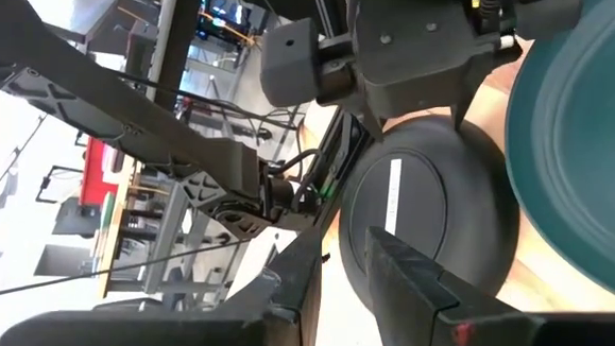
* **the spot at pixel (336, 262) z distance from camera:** 0.40 m
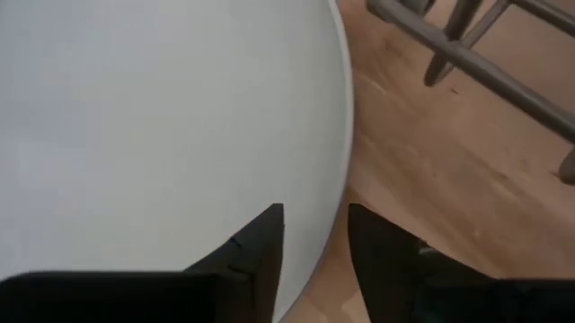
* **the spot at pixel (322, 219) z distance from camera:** 0.13 m
